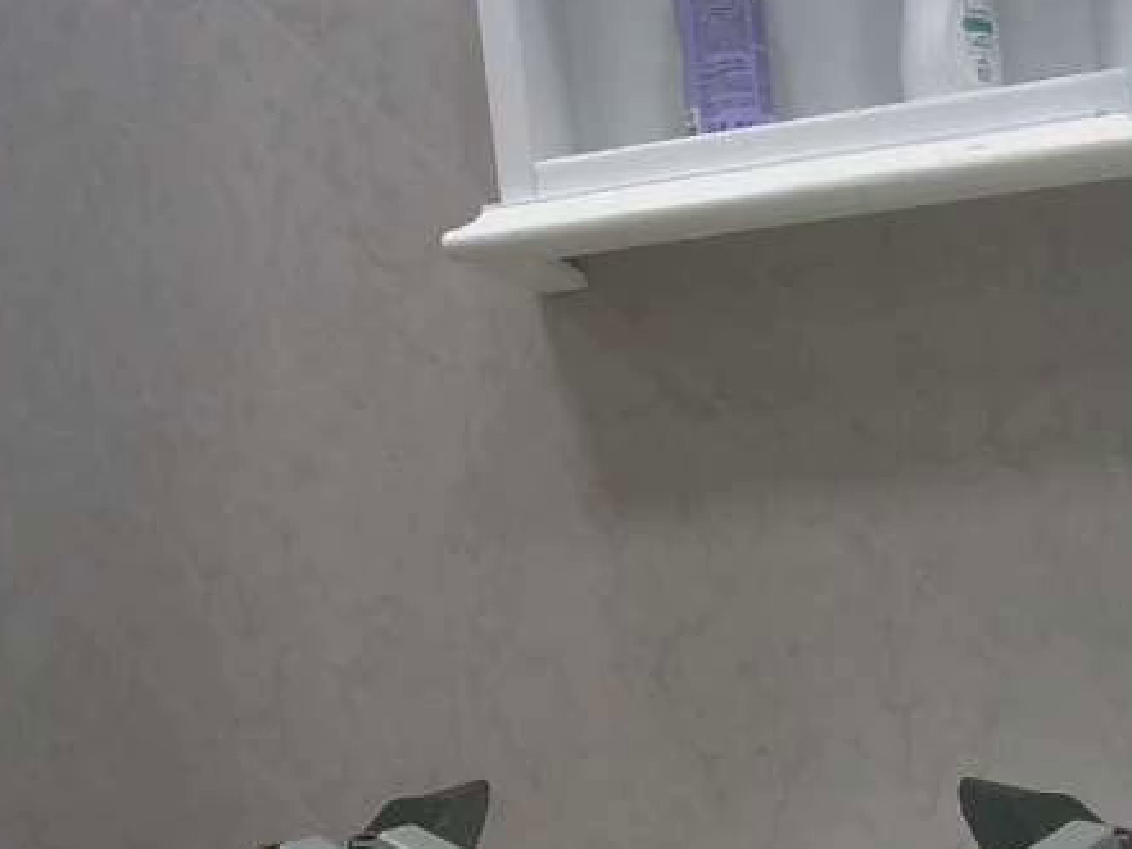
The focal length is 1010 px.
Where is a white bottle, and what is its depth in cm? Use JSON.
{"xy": [953, 29], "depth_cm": 42.6}
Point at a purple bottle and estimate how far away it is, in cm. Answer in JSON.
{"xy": [725, 73], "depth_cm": 45.5}
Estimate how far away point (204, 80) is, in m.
0.55
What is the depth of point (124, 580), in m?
0.59
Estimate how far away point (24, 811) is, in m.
0.63
